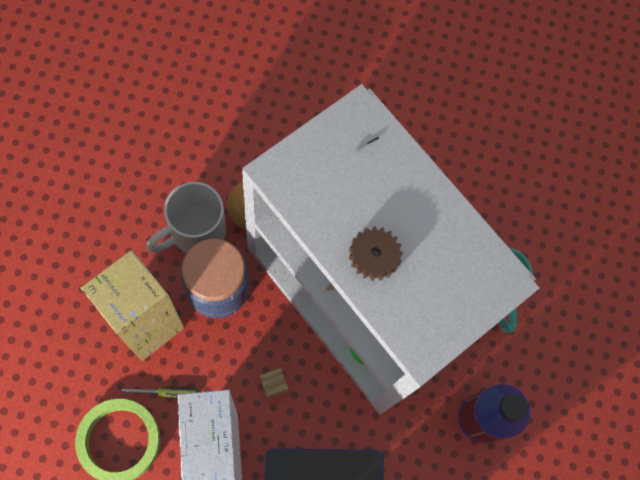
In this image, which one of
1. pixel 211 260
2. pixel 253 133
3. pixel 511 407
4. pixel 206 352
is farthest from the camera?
pixel 253 133

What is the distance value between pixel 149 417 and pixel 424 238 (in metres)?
0.427

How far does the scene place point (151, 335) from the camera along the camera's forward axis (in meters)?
1.005

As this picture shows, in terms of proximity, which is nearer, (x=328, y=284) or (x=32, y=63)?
(x=328, y=284)

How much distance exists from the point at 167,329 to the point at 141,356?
0.054 metres

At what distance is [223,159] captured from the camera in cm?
116.6

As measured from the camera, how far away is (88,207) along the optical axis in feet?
3.719

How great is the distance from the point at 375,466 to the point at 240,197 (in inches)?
14.90

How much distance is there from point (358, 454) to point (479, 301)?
0.325 metres

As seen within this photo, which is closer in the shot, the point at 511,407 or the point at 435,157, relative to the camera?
the point at 511,407

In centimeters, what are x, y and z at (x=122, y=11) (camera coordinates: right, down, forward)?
(-28.4, -32.9, 122.1)

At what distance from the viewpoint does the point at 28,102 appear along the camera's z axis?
3.844 ft

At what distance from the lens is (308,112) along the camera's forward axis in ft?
3.917

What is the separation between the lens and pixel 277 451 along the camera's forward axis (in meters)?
1.050

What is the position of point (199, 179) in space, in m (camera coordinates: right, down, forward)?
(-0.164, -0.082, 1.155)

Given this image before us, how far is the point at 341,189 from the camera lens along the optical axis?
2.798 ft

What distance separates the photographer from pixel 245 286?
3.406 ft

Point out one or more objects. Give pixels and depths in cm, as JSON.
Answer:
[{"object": "mug", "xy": [190, 217], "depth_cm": 113.4}]
